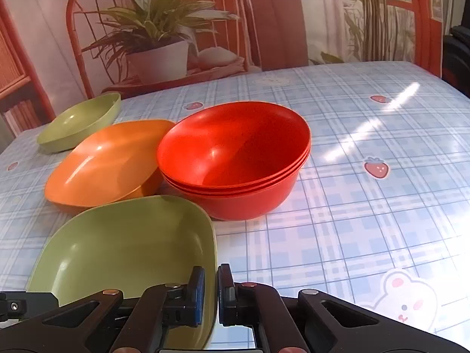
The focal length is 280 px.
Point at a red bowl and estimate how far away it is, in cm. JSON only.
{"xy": [234, 145], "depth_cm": 26.1}
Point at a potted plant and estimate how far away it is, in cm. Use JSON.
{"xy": [155, 32], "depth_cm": 52.1}
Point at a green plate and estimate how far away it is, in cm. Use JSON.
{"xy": [83, 119], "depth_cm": 47.4}
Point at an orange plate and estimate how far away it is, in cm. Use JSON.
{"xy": [113, 165], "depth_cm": 33.1}
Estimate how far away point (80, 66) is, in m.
0.572
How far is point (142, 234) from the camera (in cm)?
19.6
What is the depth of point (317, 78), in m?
0.402
